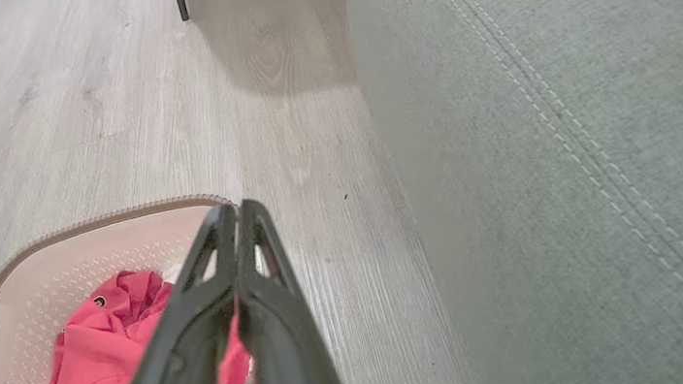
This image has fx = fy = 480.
Q: Work out which of the point at 643,264 and the point at 356,190 is closer to the camera.
A: The point at 643,264.
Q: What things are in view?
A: A basket, red cloth, a grey sofa, a wood-look floor, a dark furniture leg and the gripper
Q: depth of the basket at 40,275
Measure in centimeters. No need to be exact. Don't use digits.
A: Forty-seven centimetres.
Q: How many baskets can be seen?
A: There is one basket.
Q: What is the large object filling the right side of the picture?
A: A grey upholstered sofa
